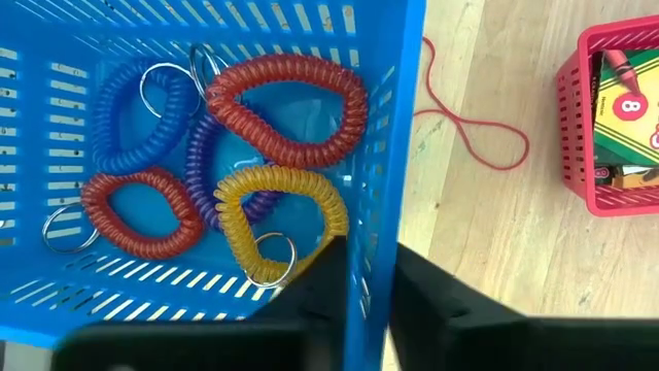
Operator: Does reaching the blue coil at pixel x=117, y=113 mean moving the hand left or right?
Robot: Left
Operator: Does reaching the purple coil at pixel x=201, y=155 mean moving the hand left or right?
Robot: Left
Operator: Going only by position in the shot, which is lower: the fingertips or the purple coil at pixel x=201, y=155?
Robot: The fingertips
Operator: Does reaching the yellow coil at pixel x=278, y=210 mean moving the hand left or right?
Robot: Left
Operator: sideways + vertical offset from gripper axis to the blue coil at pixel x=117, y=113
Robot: 0.146 m left and 0.029 m up
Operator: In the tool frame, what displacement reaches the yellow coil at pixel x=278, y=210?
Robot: 0.043 m left, 0.026 m down and 0.087 m forward
